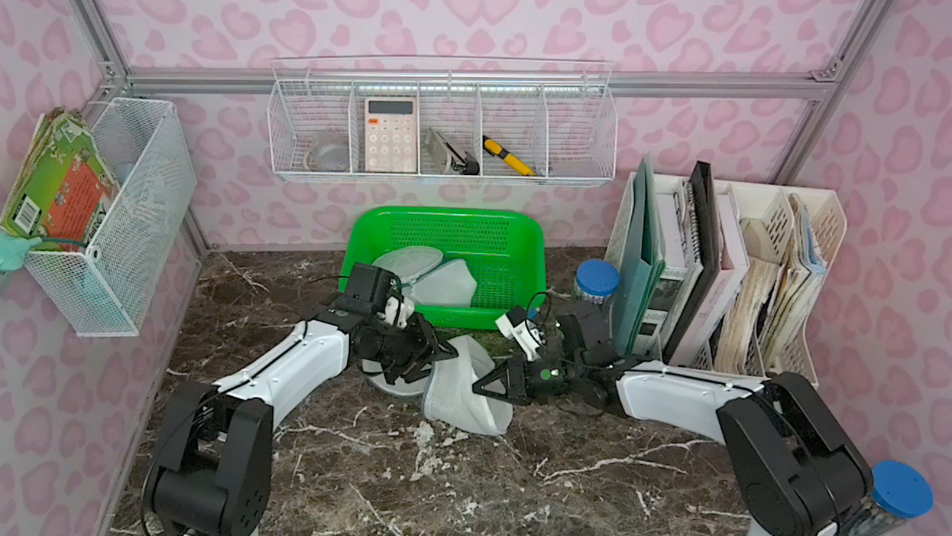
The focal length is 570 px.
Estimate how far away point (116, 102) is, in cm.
90.0
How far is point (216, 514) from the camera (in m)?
0.488
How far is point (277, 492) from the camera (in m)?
0.898
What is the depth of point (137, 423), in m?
1.025
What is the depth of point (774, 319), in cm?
91.4
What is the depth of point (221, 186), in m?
1.155
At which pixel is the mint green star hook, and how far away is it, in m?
(0, 252), 0.641 m
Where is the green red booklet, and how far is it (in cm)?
(65, 180), 74.5 cm
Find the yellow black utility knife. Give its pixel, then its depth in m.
(492, 146), 1.009 m
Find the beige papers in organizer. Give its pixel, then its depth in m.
(773, 293), 0.887 m
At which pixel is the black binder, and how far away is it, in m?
(701, 189), 0.875 m
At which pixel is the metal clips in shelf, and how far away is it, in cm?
(467, 164), 93.0 cm
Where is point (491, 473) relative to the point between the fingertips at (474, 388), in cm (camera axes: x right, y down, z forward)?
2.9, 14.0, 2.2
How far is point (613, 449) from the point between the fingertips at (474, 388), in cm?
26.0
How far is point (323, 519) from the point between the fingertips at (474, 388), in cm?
30.3
